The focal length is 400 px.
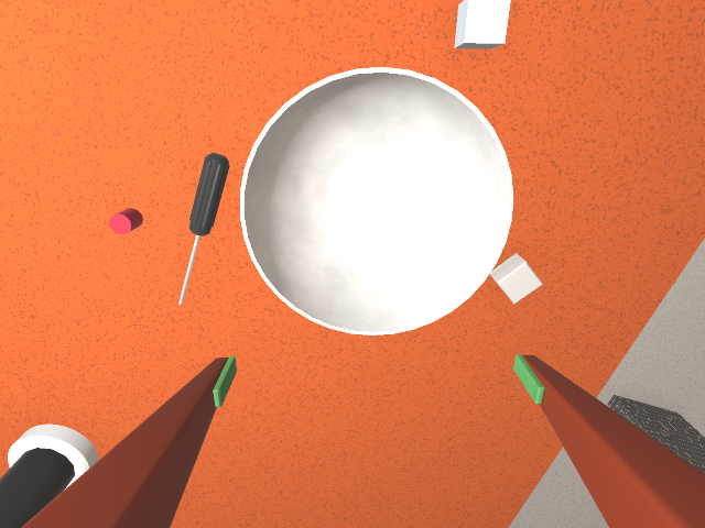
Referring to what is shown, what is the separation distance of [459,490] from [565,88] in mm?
462

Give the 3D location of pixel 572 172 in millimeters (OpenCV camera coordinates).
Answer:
(196, -82, 358)

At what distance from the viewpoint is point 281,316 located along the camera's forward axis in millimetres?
409

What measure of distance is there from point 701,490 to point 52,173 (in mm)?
450

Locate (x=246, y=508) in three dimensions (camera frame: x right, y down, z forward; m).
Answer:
(-0.135, 0.311, 0.509)

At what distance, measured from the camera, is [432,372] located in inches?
17.15

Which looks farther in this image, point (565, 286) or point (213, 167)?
point (565, 286)

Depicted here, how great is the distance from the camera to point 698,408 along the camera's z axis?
1.65m

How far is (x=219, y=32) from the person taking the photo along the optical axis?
31.6 cm

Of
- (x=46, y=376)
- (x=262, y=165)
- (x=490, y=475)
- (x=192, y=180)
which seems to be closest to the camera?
(x=262, y=165)

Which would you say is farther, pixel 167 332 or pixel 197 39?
pixel 167 332

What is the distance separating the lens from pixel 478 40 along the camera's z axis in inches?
11.53

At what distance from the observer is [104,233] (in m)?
0.38

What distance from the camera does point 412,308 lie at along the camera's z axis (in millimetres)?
342

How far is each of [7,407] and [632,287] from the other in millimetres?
681

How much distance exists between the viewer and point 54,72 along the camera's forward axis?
32.5 cm

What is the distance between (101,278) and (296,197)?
214mm
